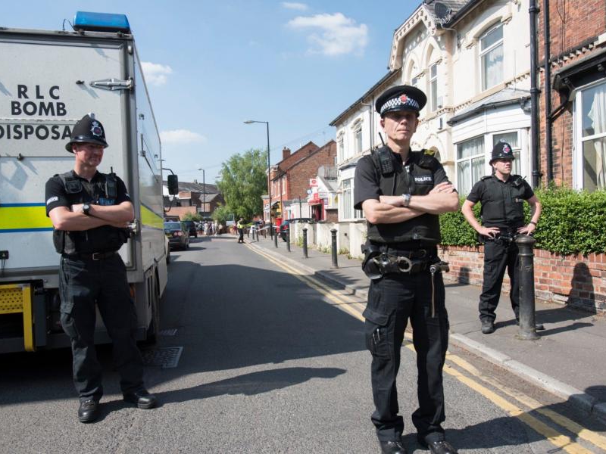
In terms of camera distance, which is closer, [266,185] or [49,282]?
[49,282]

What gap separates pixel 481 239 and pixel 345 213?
1844 centimetres

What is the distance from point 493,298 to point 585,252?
1.89m

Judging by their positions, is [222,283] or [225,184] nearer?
[222,283]

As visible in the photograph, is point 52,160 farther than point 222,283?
No

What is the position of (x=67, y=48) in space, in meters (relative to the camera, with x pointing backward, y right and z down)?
(-4.28, -2.05, -1.55)

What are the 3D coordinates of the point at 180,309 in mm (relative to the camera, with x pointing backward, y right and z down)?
(-8573, -2124, 1427)

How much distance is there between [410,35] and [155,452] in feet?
57.2

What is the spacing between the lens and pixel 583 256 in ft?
22.4

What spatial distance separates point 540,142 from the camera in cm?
1077

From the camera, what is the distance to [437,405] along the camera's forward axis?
3.00 meters

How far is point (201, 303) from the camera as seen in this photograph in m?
9.08

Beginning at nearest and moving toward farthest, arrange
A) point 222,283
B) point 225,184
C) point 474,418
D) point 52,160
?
point 474,418 < point 52,160 < point 222,283 < point 225,184

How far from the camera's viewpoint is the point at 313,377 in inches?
182

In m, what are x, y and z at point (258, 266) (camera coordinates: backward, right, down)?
(-16.46, -1.48, 1.33)

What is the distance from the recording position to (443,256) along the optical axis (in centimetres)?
1091

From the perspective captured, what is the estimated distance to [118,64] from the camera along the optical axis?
4.43 metres

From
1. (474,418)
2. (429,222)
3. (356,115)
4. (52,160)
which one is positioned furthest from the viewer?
(356,115)

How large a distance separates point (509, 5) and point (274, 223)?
43706 millimetres

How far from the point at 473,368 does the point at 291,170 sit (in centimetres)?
4945

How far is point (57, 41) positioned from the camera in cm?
426

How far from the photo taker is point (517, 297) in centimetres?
592

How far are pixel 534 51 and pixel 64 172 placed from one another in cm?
1025
